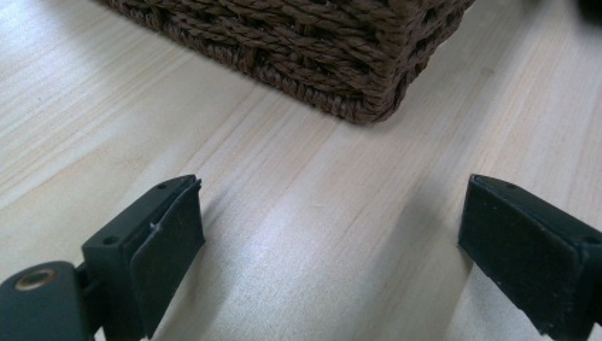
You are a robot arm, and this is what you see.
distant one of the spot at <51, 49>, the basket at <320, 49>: the spot at <51, 49>
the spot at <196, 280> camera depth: 12 centimeters
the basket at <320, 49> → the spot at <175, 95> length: 8 centimeters
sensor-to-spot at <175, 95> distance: 17 centimeters
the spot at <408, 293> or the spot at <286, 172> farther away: the spot at <286, 172>
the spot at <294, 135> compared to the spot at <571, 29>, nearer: the spot at <294, 135>
